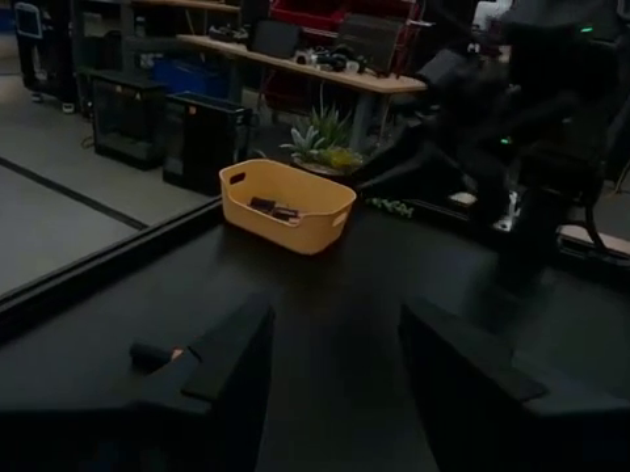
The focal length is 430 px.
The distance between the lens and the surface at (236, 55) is 108 in.
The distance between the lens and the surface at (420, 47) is 124 in.
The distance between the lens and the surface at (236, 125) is 89 in.
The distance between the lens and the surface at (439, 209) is 25 in.
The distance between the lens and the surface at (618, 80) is 15 in.
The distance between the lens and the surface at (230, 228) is 20 in.
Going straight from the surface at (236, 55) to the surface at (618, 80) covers 106 in.
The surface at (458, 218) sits 24 in from the camera.
